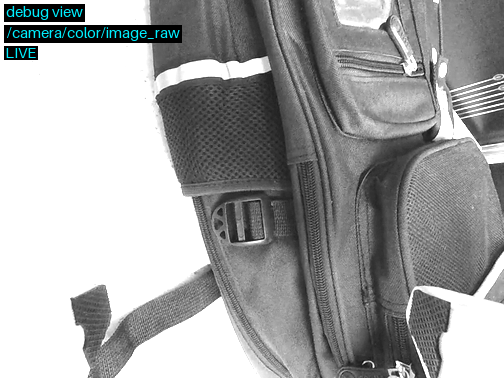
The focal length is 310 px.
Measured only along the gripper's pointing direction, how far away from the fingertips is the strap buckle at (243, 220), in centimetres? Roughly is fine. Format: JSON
{"result_cm": 10}
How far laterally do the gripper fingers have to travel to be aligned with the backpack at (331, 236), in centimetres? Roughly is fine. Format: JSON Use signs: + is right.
{"right_cm": 4}
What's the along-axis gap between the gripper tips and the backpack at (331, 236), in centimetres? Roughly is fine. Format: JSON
{"result_cm": 8}
